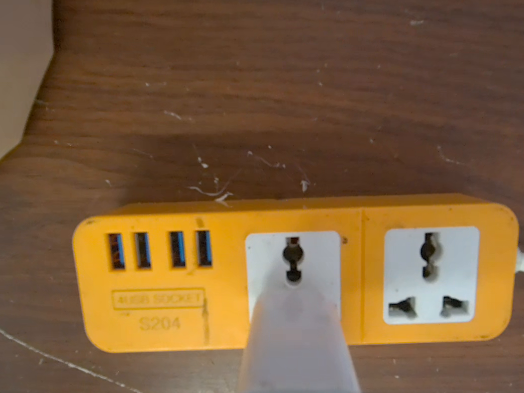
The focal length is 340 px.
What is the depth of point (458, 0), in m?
0.137
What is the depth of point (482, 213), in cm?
11.8
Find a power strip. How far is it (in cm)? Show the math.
Pixel: (408, 262)
Endpoints: (78, 279), (515, 265)
Span in pixels = √((515 - 78)² + (279 - 265)²) = 437 px
Real span ≈ 15.7 cm
Distance from the camera = focal length × real span / span in pixels = 340 × 15.7 / 437 = 12.2 cm
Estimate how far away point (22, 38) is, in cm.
12.0
